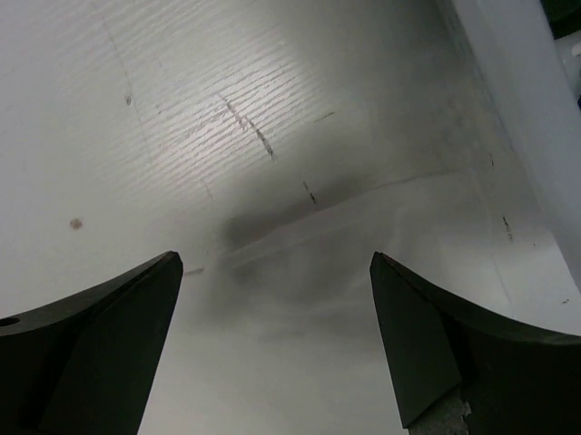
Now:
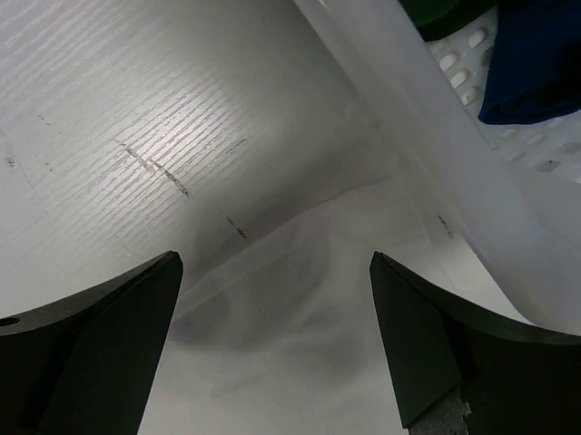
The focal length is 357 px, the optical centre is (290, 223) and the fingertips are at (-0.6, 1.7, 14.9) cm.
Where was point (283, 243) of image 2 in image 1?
[350, 215]
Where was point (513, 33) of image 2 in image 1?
out of view
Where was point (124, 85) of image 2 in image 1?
[236, 46]
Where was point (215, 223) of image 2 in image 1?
[291, 185]
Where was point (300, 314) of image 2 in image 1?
[352, 283]
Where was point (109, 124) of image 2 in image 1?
[216, 79]
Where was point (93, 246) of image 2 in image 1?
[181, 186]
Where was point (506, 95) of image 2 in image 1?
out of view
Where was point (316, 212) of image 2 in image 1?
[386, 191]
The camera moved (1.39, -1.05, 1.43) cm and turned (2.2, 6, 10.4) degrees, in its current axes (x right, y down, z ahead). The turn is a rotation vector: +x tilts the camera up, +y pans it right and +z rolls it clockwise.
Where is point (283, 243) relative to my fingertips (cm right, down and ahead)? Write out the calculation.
Match in image 1: (350, 215)
Lens distortion: small
Corrected for the turn = (350, 215) rotated by (-2.2, -6, -10.4) degrees = (311, 221)
Parallax in x = 311 − 283 = 28 px
Pixels from centre = 311 − 290 = 21 px
Depth = (focal length × move right − pixels from centre × move ahead) / parallax = (357 × 1.39 − 21 × 1.43) / 28 = (496.23 − 30.03) / 28 = 466.2 / 28 = 16.6 cm
Right of the camera = (x − centre x) × depth / focal length = (283 − 290) × 16.6 / 357 = -0.3 cm
Down from the camera = (y − centre y) × depth / focal length = (243 − 223) × 16.6 / 357 = 0.9 cm
From the fingertips = (right, down, depth) − fingertips = (-0.3, 0.9, 16.6) − (-0.6, 1.7, 14.9) = (0.3, -0.8, 1.7) cm
Between the fingers? no
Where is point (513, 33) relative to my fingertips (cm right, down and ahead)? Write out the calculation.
Match in image 1: out of view, so can't triangulate
Depth ≈ 14.2 cm
Right of the camera ≈ 9.0 cm
Down from the camera ≈ -7.7 cm
From the fingertips = (right, down, depth) − fingertips = (9.0, -7.7, 14.2) − (-0.6, 1.7, 14.9) = (9.6, -9.4, -0.7) cm
Between the fingers? no
